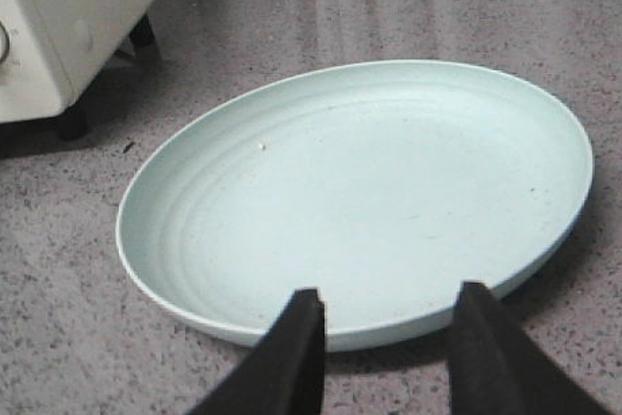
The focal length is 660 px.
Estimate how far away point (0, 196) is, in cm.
35.6
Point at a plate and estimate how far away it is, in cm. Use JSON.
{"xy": [380, 184], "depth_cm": 31.2}
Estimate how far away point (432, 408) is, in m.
0.210
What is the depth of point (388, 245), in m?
0.275
